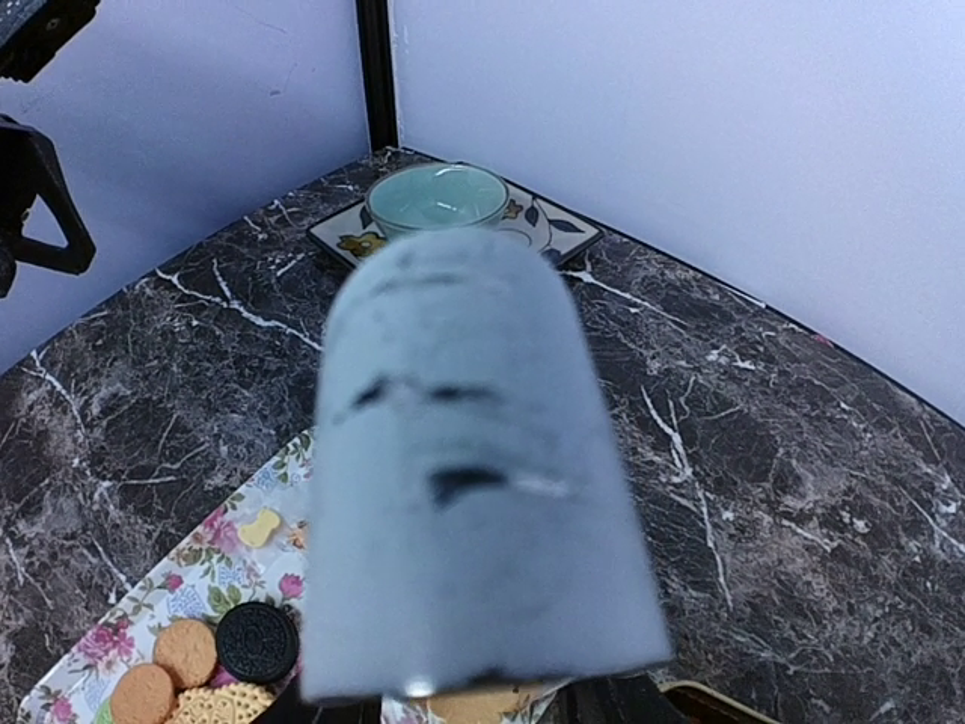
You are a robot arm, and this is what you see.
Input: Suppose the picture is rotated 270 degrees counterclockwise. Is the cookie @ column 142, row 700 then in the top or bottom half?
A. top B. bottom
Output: A
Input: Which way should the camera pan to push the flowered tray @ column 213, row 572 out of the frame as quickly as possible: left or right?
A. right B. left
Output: A
